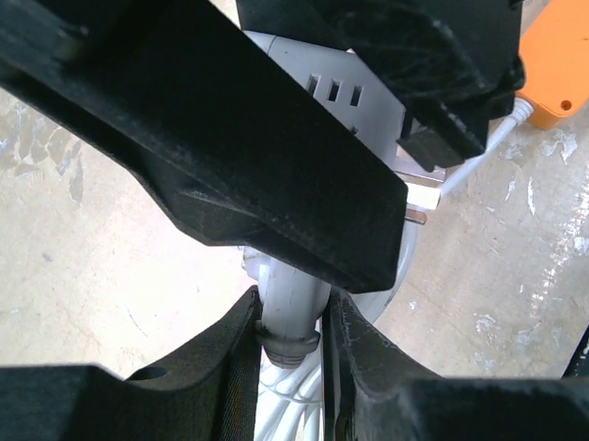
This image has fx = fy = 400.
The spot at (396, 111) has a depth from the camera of eleven centimetres.
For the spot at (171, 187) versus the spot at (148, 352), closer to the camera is the spot at (171, 187).
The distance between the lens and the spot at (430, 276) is twenty-six centimetres.
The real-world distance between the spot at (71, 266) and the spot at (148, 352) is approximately ten centimetres.
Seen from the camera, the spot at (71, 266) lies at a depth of thirty-three centimetres.
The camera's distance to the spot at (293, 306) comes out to eleven centimetres.
